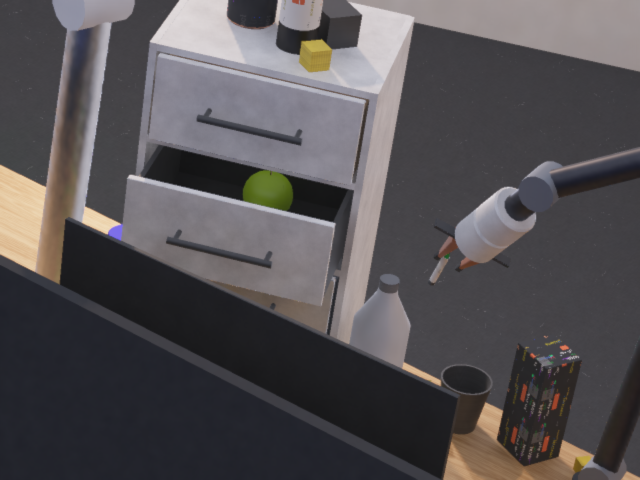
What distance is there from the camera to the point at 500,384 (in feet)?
15.682

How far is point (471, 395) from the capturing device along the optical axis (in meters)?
3.434

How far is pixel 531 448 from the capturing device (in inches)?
134.76

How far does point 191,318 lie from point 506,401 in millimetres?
751

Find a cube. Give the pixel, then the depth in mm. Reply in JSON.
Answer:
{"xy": [315, 56], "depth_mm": 3125}

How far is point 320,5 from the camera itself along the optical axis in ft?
10.354

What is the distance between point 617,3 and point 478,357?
1.677m

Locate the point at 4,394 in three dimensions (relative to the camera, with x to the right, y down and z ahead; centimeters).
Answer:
(-42.8, 21.0, 294.1)

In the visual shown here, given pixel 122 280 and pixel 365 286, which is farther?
pixel 365 286

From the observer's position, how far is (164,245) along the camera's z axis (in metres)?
3.177

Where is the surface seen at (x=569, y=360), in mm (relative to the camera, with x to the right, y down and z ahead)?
(388, 187, 3368)

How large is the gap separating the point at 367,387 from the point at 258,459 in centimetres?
17.0

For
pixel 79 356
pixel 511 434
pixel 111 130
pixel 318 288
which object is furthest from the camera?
pixel 111 130

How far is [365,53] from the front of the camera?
3215 millimetres

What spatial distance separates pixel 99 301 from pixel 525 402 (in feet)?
2.579

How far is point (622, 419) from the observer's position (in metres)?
3.163

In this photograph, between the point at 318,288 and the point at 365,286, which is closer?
the point at 318,288

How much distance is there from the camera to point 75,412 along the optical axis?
2.874m

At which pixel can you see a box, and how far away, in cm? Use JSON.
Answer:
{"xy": [538, 399], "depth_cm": 337.1}
